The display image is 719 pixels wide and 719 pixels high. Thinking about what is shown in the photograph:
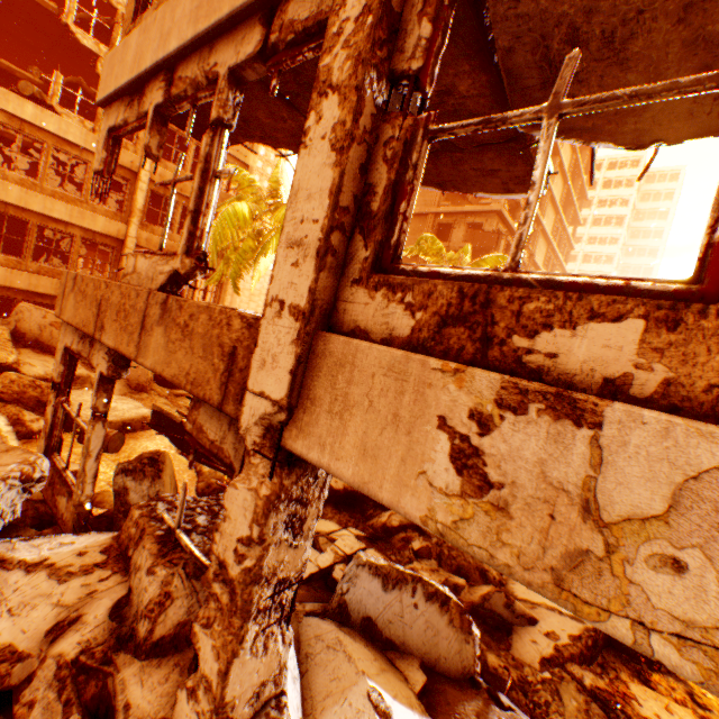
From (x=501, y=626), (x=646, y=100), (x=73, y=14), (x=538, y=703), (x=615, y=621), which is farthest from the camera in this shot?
(x=73, y=14)

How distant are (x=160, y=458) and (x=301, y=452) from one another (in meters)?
3.96

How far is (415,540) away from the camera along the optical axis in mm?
5816

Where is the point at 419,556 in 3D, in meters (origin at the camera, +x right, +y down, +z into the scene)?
(0.93, 3.05, 5.57)

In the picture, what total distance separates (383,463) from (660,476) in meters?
0.96

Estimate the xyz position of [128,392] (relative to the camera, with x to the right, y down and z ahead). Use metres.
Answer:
(-7.39, 1.06, 11.50)

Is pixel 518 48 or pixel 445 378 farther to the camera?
pixel 518 48

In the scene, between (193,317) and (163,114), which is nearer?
(193,317)

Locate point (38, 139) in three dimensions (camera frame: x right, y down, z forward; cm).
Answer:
(-1196, -819, 1341)

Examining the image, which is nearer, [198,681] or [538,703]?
[198,681]

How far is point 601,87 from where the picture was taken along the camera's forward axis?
2.90 meters

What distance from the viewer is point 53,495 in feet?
15.5

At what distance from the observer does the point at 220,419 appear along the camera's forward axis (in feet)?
8.45

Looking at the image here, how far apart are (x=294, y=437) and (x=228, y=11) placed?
348 cm

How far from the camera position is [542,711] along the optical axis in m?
3.75

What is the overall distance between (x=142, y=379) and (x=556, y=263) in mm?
42304

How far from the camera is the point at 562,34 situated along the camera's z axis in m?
2.60

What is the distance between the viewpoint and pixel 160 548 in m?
2.88

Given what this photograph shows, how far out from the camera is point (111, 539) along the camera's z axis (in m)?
3.48

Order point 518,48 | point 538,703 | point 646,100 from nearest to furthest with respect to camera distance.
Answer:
point 646,100 < point 518,48 < point 538,703

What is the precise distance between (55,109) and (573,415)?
19818mm

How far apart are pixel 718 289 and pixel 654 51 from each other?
8.29 feet

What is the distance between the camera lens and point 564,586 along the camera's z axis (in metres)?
1.16
